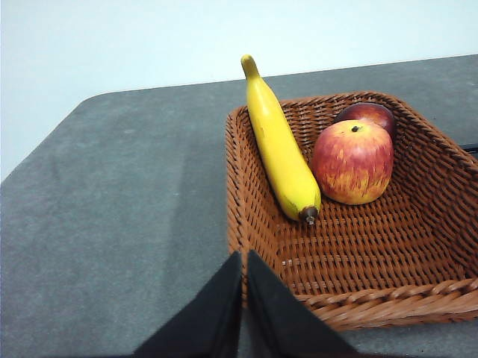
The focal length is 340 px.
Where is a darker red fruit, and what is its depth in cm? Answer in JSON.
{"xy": [368, 114], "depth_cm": 33.1}
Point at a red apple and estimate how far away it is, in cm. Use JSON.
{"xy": [352, 160], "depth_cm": 28.0}
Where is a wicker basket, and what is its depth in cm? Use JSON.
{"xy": [350, 297], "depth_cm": 17.7}
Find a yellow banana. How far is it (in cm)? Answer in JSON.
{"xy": [280, 146], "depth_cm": 32.6}
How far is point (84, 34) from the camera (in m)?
0.640
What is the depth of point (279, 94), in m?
0.614
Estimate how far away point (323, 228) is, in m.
0.293
